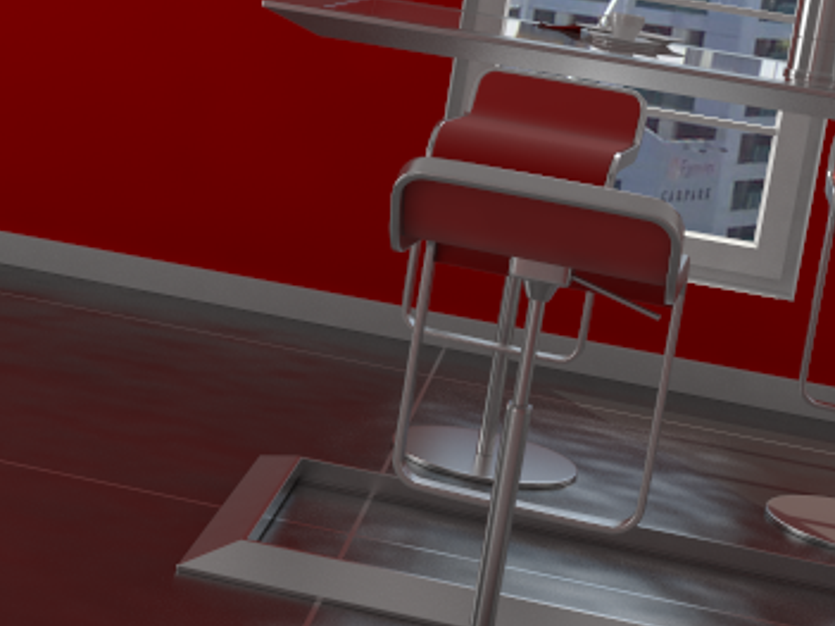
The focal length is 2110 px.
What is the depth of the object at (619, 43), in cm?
384.7
